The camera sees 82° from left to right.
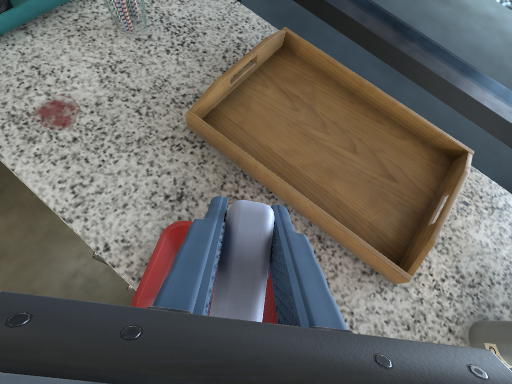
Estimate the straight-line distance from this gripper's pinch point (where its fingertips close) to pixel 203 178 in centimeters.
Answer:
32.7

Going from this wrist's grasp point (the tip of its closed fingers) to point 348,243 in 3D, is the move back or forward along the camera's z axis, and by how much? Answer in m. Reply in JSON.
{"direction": "forward", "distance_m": 0.278}

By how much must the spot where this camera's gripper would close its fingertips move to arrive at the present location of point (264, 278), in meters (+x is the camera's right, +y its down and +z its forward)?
(0.011, 0.029, -0.049)

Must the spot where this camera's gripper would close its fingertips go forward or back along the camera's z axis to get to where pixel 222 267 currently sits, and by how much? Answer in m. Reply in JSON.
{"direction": "back", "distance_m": 0.050}

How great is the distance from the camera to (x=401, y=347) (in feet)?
0.246

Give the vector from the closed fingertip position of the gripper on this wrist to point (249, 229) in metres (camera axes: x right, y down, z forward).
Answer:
(0.002, 0.003, -0.044)

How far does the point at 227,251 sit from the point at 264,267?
0.072 ft

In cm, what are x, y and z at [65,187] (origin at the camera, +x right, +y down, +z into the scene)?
(-31.2, -0.7, 48.2)

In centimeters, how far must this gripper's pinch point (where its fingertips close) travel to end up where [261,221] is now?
4.3

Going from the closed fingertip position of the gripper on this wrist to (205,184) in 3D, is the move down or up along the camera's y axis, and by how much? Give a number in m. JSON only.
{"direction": "up", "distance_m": 0.031}

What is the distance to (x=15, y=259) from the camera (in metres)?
1.242

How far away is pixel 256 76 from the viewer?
61.3 centimetres

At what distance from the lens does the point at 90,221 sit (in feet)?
1.532

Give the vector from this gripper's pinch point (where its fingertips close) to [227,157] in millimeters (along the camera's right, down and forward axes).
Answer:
(-46, -80, 329)

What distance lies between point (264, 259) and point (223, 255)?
0.88 inches

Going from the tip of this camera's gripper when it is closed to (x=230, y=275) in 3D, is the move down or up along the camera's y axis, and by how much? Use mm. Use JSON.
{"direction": "down", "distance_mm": 26}

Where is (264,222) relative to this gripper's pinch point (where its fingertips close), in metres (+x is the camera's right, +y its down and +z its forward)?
(0.011, 0.000, -0.042)

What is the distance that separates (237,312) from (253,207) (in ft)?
0.184

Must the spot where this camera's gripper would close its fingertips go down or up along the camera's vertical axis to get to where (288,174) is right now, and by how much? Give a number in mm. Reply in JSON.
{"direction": "up", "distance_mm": 49}

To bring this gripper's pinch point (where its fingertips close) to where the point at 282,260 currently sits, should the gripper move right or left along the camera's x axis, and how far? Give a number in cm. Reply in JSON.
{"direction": "right", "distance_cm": 1.8}
